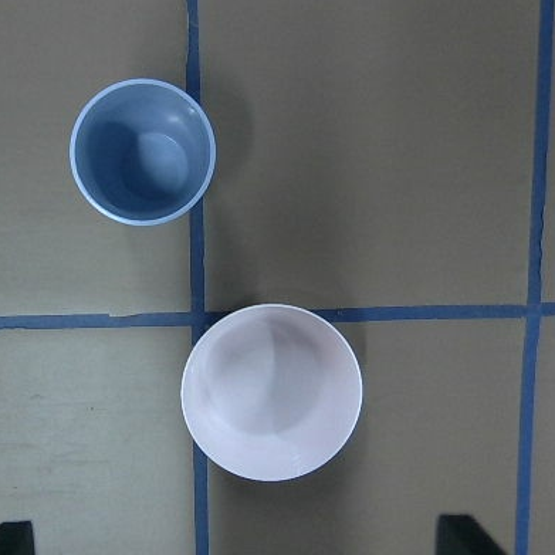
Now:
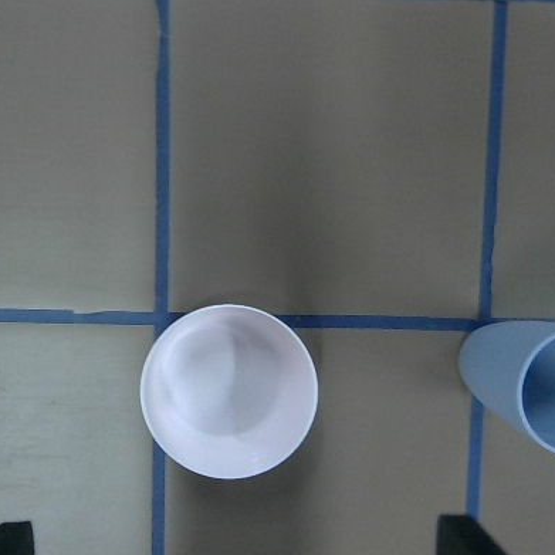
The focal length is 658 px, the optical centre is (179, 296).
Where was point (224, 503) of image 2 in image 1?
[269, 503]
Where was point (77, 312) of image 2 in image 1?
[113, 316]
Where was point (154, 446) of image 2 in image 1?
[194, 448]
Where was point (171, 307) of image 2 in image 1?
[207, 306]
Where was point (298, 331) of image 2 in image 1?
[340, 326]
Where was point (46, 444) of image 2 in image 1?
[86, 450]
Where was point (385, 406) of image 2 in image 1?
[432, 400]
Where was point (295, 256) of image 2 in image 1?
[334, 249]
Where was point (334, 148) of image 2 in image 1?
[371, 135]
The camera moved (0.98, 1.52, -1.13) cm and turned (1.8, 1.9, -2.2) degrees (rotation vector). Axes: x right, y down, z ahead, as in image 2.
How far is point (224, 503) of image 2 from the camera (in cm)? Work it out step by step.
Same point in image 1: (269, 503)
Lens distortion: small
With the camera's turn undone = (269, 503) rotated by (-1.8, -1.9, 2.2) degrees = (239, 528)
Disparity in y = 528 - 503 = 25 px
Pixels from centre = 528 - 296 = 232 px
Depth = (focal length * move down - pixels from centre * move ahead) / disparity = (658 * 1.52 - 232 * (-1.13)) / 25 = (1000.16 - (-262.16)) / 25 = 1262.32 / 25 = 50.5 cm
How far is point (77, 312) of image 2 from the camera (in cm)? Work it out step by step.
Same point in image 1: (113, 316)
Lens distortion: small
With the camera's turn undone = (113, 316) rotated by (-1.8, -1.9, 2.2) degrees = (90, 334)
Disparity in y = 334 - 312 = 22 px
Pixels from centre = 334 - 296 = 38 px
Depth = (focal length * move down - pixels from centre * move ahead) / disparity = (658 * 1.52 - 38 * (-1.13)) / 22 = (1000.16 - (-42.94)) / 22 = 1043.1 / 22 = 47.4 cm
